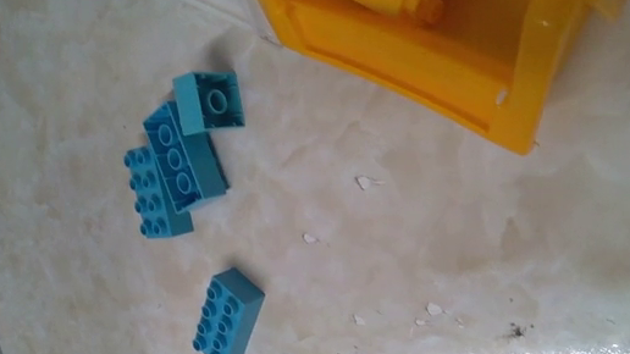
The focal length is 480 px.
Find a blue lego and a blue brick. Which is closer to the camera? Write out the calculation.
Blue lego: pixel (235, 299), depth ≈ 30.1 cm
Blue brick: pixel (208, 97), depth ≈ 26.7 cm
Comparison: 26.7 < 30.1
Answer: blue brick
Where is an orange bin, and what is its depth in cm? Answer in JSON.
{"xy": [465, 29], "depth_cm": 19.5}
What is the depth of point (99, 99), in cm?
37.1
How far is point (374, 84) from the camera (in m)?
0.229
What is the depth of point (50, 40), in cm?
39.4
